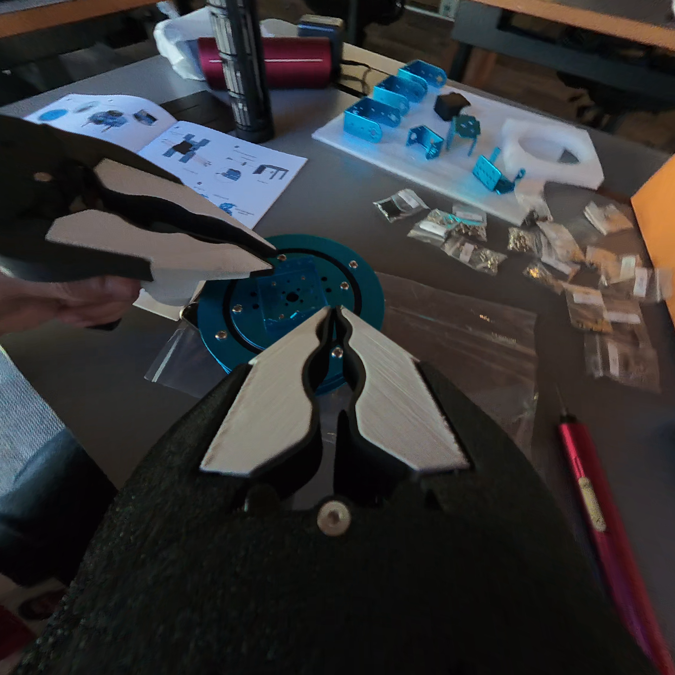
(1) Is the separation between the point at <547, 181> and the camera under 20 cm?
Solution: nope
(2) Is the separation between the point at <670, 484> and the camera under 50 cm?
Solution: yep
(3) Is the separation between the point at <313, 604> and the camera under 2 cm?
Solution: nope
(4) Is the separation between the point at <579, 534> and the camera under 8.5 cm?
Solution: nope
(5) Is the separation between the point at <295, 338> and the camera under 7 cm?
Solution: nope
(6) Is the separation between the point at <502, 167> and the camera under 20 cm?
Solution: nope
